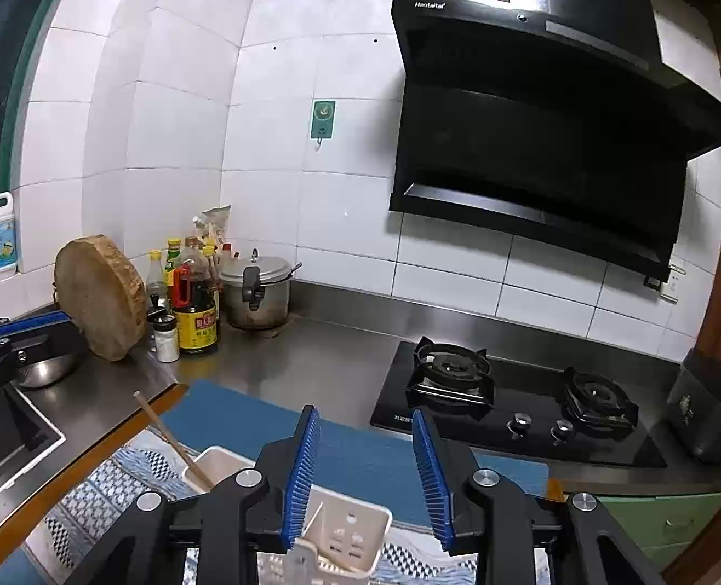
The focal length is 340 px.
Operator: What is the depth value of the surface at x=520, y=67? Report lengths in cm. Digits only.
Robot: 60.3
Operator: Which is farther from the spot the photo was taken from, the surface at x=553, y=436 or the surface at x=308, y=236?
Robot: surface at x=308, y=236
Operator: Camera distance of the surface at x=410, y=76? Report lengths in cm. Digits only.
Robot: 77.0
